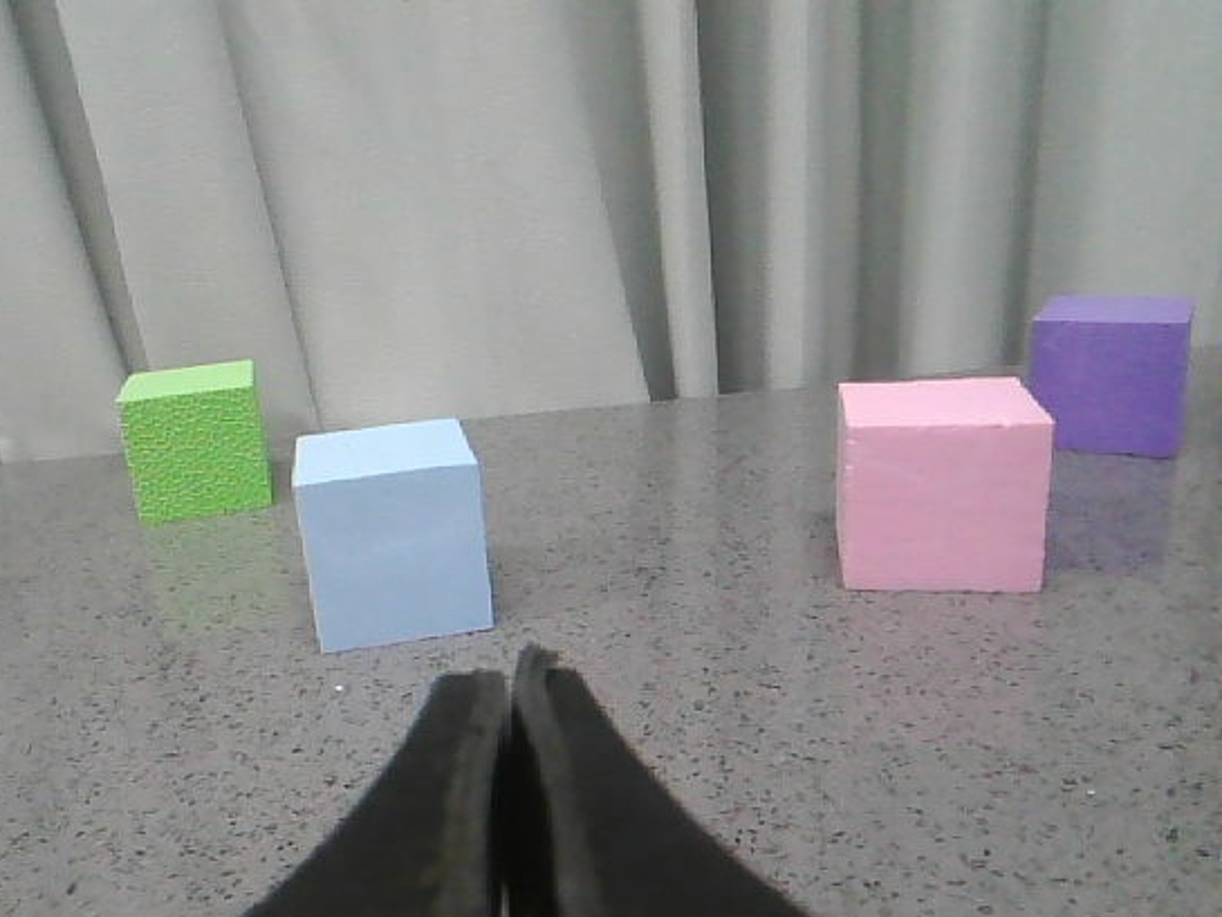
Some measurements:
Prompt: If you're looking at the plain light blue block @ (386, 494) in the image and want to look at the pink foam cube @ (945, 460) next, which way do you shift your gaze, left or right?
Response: right

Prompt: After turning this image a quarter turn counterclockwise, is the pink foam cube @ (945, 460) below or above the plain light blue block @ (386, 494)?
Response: above

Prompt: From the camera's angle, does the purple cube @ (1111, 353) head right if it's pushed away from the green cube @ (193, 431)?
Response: yes

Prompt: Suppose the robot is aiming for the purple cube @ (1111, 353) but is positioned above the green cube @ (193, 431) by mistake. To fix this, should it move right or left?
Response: right

